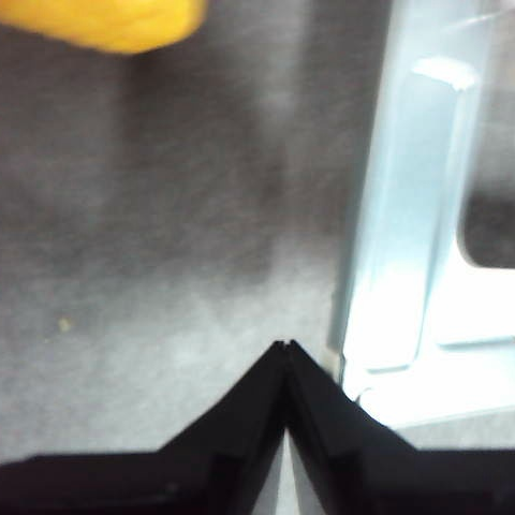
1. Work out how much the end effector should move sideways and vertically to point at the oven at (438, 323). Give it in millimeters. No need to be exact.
You'd go 44 millimetres to the right and 3 millimetres up.
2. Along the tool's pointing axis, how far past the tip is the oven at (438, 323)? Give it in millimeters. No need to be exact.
The oven at (438, 323) is 22 millimetres ahead.
